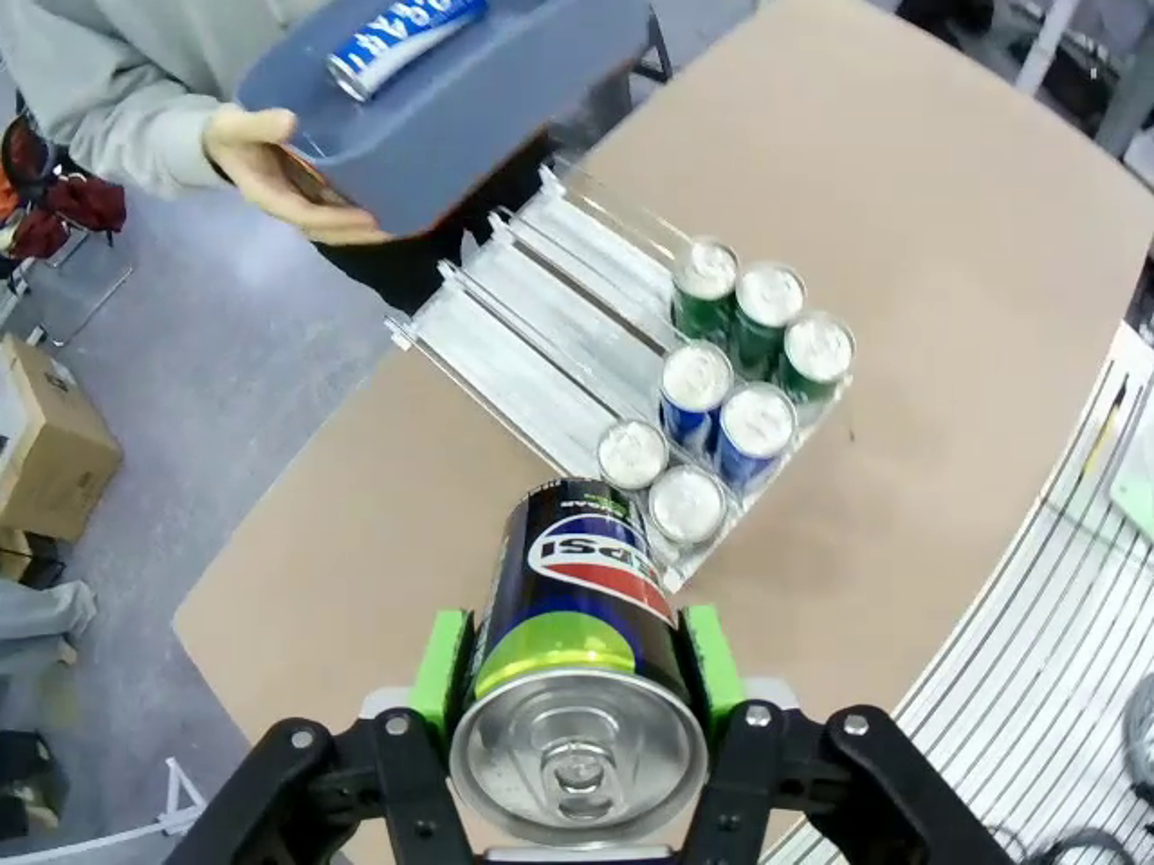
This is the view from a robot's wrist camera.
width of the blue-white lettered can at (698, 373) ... 4.1 centimeters.
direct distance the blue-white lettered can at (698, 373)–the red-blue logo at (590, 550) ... 31.6 centimeters.
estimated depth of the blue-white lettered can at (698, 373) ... 44.4 centimeters.
